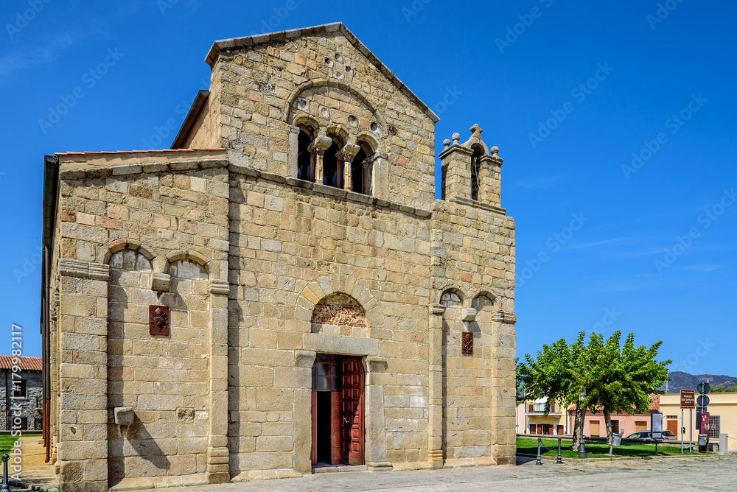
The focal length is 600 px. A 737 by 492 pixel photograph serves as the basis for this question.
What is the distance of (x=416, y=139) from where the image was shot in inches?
609

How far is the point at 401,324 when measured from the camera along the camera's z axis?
46.8 feet

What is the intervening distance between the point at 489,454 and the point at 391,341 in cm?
421

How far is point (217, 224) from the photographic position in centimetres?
1191

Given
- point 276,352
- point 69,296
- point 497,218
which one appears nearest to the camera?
point 69,296

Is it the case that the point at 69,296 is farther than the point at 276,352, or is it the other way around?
the point at 276,352

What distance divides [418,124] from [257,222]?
544 centimetres

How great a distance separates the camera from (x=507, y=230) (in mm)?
16594

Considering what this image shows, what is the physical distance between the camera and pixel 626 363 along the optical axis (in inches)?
847

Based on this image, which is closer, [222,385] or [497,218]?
[222,385]

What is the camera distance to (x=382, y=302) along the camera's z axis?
14047 millimetres

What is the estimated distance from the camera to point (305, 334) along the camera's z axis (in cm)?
1280

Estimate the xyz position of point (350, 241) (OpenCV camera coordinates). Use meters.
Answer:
(-0.41, -0.11, 13.81)

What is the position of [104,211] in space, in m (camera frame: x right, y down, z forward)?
(-4.70, -0.61, 10.73)

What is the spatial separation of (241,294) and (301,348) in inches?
68.8

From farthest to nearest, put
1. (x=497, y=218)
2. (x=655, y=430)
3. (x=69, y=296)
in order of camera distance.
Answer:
(x=655, y=430), (x=497, y=218), (x=69, y=296)

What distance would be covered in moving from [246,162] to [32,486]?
23.0ft

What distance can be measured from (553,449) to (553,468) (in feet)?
20.6

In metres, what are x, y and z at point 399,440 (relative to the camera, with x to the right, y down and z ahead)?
(0.72, 4.44, 13.81)

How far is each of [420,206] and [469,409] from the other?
207 inches

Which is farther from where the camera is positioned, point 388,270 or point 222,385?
point 388,270

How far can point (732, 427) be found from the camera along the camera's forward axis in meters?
34.7

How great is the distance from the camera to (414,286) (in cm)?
1466
